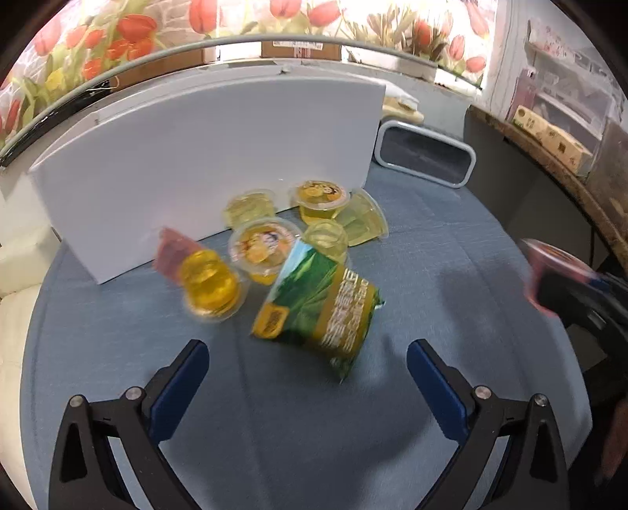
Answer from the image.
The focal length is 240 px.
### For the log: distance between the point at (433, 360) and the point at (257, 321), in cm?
That's roughly 8.3 cm.

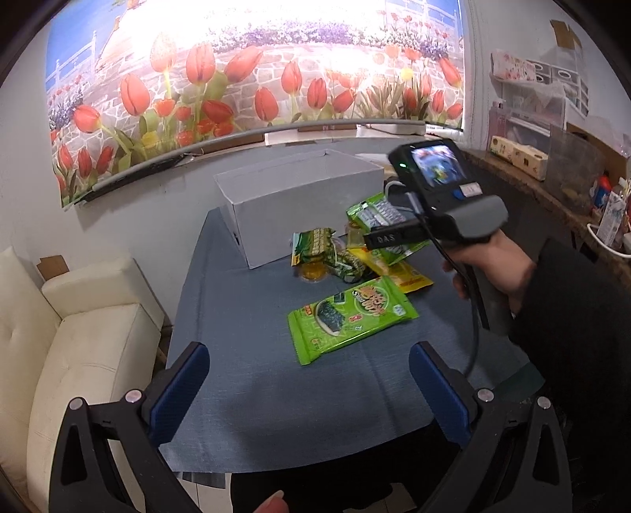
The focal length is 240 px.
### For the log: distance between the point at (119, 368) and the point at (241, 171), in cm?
That's roughly 66.9 cm.

